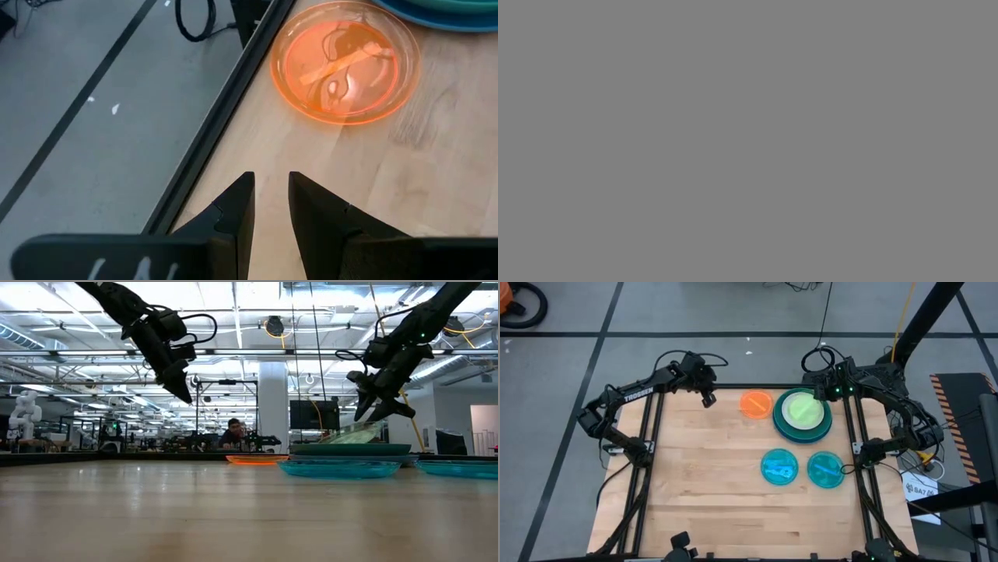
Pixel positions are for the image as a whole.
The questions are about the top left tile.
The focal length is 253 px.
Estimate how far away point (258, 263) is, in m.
0.23
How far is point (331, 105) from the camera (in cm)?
27.1
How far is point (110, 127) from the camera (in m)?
1.27
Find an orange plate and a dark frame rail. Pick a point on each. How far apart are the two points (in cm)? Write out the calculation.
Orange plate: at (342, 65), depth ≈ 28.4 cm
Dark frame rail: at (211, 148), depth ≈ 26.7 cm
Gap in the image plane ≈ 17.3 cm
Depth gap = 28.4 - 26.7 = 1.7 cm
Straight-line distance = √(gap in the image plane² + depth gap²) = √(17.3² + 1.7²) = 17.4 cm
